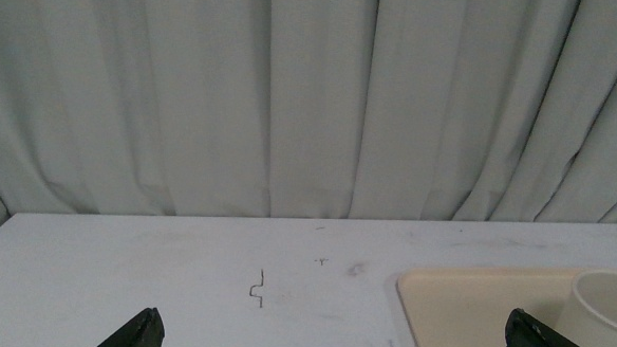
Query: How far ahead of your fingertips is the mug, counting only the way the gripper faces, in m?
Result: 0.189
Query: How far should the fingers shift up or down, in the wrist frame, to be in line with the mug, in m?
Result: down 0.180
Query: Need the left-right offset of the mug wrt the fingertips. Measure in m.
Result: right 0.250
